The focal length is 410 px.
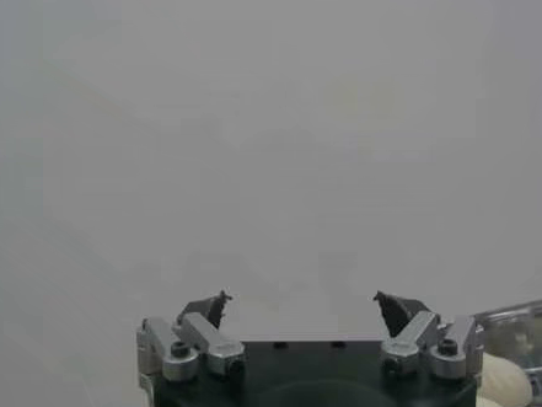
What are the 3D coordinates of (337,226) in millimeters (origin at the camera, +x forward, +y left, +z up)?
(669, -110, -39)

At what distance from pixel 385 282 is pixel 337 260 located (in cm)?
8.9

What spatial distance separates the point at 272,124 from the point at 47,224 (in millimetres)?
390

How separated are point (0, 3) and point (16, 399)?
0.62 m

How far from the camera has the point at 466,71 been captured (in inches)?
27.98

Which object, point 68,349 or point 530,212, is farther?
point 530,212

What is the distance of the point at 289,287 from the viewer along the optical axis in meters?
0.66

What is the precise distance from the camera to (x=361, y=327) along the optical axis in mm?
656

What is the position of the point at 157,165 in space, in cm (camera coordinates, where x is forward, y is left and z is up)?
(65.6, 18.2, 6.1)

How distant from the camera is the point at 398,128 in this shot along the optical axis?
691 mm

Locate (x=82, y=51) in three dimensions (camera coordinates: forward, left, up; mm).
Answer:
(657, 303, 245)

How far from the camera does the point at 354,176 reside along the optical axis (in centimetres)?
67.8

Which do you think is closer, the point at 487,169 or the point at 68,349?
the point at 68,349

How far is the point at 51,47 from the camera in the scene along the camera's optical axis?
25.74 inches

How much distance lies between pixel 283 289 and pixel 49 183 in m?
0.41

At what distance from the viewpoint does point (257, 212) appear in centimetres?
66.2

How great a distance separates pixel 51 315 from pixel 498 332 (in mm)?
630

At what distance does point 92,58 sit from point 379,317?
62.9cm

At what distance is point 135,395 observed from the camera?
24.60 inches

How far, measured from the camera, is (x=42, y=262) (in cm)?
63.3
